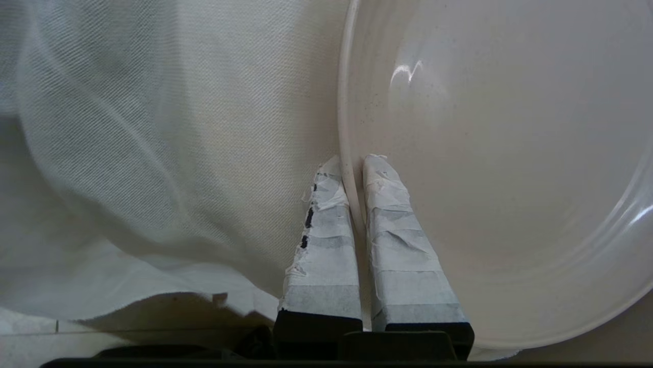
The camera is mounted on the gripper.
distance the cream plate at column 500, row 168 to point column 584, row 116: 0.050 metres.
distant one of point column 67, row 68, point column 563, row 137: Point column 563, row 137.
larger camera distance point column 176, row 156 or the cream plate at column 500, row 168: The cream plate at column 500, row 168.
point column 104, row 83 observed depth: 0.101 metres.
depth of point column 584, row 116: 0.165 metres.
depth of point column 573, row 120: 0.165 metres.
